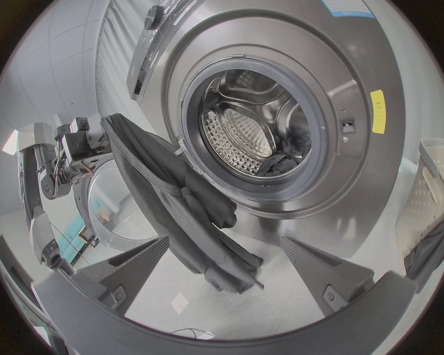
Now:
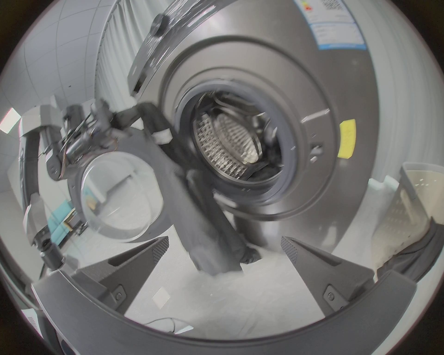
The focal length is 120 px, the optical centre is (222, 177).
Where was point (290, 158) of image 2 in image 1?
[319, 140]
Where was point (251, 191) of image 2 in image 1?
[271, 186]
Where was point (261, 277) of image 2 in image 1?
[287, 279]
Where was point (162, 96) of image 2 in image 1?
[165, 91]
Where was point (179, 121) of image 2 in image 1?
[186, 115]
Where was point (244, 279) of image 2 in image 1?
[267, 282]
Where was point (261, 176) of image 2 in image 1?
[280, 169]
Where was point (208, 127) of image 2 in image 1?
[216, 124]
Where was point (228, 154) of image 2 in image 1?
[239, 151]
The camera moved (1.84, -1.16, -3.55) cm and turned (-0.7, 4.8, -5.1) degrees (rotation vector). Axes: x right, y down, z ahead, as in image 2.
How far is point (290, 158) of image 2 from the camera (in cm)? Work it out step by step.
Match in image 1: (319, 140)
Lens distortion: too large to triangulate
Depth ~ 18.7 cm
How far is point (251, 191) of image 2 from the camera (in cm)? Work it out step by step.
Match in image 1: (271, 186)
Lens distortion: small
Without the rotation = (271, 186) rotated by (0.7, -4.8, 5.1) degrees = (259, 188)
Parallax in x = 259 - 251 = 8 px, too small to triangulate
Depth ~ 36.4 cm
